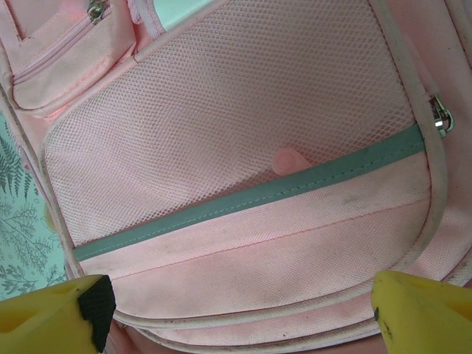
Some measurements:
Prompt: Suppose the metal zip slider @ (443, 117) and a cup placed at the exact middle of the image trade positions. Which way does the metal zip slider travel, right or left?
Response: left

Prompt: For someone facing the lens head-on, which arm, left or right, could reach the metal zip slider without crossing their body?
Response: left

